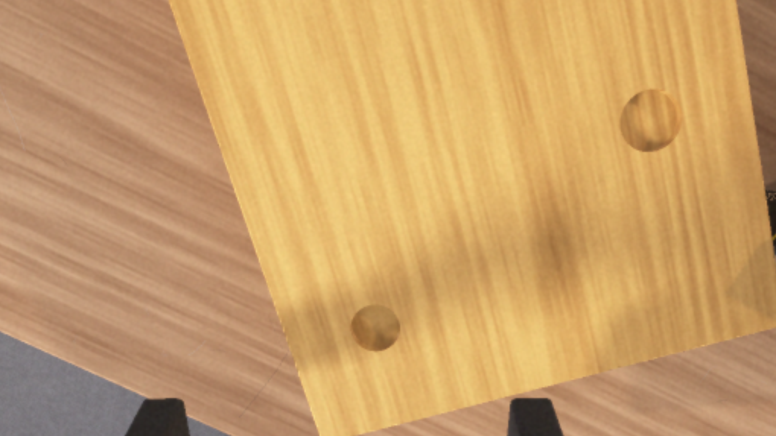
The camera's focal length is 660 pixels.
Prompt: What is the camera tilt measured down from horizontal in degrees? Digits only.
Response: 81

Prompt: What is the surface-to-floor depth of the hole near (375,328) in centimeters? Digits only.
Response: 0.4

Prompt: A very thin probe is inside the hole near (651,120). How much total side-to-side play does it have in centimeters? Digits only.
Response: 1.5

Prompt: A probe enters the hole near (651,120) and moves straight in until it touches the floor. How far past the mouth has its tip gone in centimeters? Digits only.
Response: 0.4

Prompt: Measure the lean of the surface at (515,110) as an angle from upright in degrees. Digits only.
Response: 90

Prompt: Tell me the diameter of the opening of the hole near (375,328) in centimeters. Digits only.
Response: 1.3

